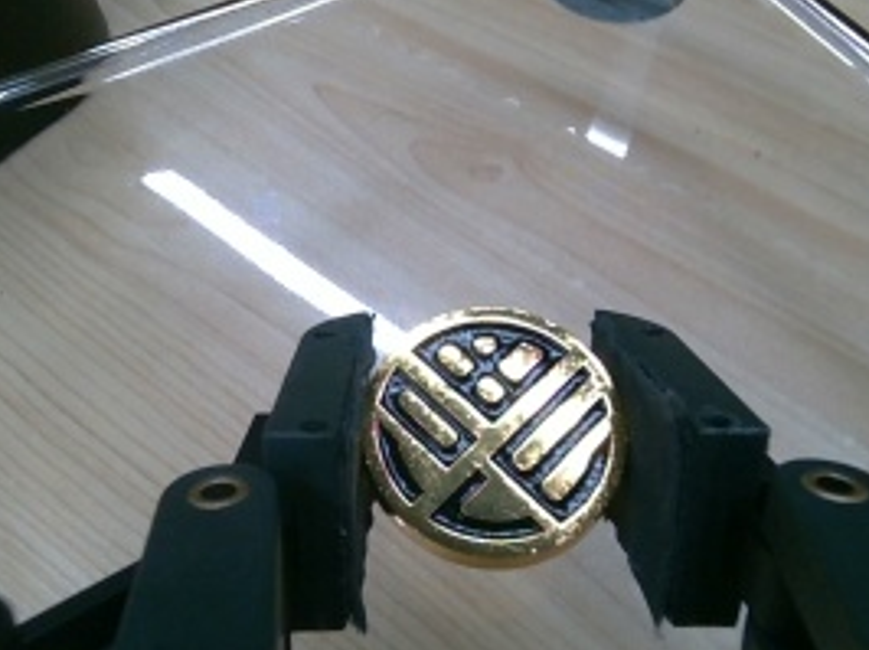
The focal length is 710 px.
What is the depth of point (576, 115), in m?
0.211
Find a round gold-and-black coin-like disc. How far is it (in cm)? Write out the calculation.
Position in the image: (491, 422)
Endpoints: (467, 313), (514, 563)
Apparent size = sqrt((514 - 467)^2 + (563 - 313)^2) = 254 px
Real size: about 2.8 cm
Depth = focal length * real size / apparent size = 710 * 2.8 / 254 = 7.8 cm
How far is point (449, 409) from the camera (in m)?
0.077
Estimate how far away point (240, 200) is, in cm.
19.9
